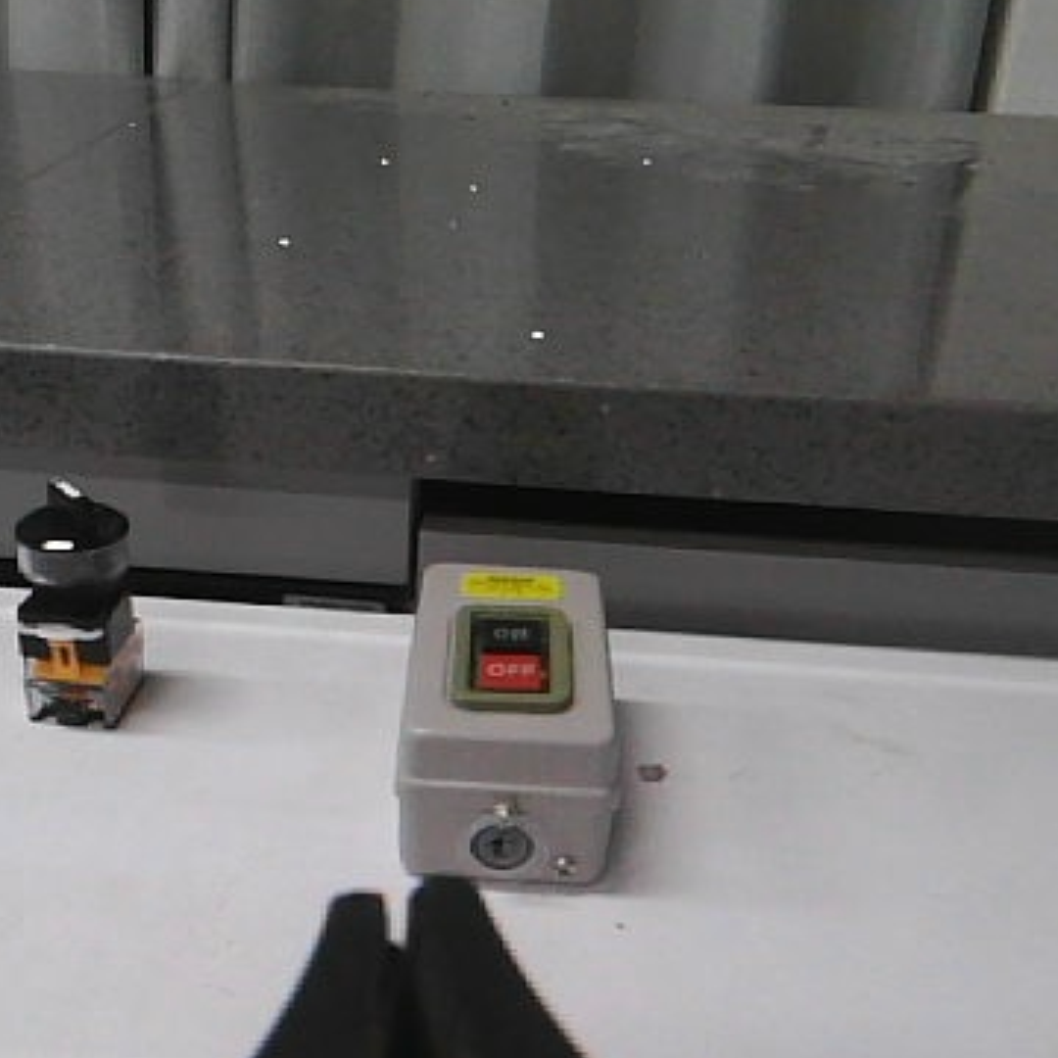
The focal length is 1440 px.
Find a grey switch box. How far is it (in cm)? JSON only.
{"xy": [506, 783], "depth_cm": 37.9}
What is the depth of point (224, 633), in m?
0.52
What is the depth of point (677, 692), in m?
0.49
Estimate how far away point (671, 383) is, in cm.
47.9
